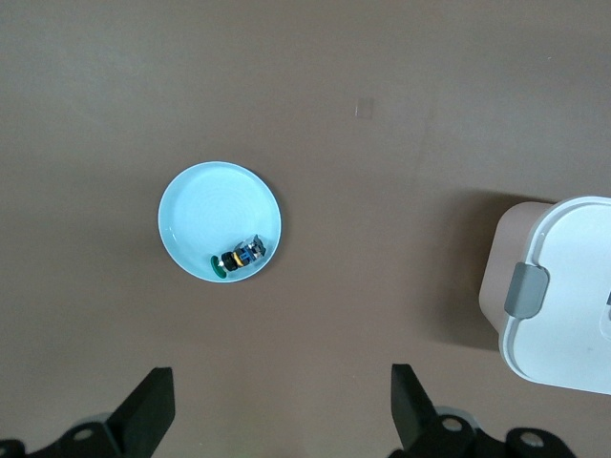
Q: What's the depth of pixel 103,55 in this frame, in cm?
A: 52.0 centimeters.
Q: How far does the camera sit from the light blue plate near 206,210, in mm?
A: 566 millimeters.
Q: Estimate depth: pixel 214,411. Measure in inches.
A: 25.5 inches.
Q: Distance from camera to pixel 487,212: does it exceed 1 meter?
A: Nope.
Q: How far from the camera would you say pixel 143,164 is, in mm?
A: 555 millimeters.
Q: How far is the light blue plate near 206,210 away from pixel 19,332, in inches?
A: 15.5 inches.
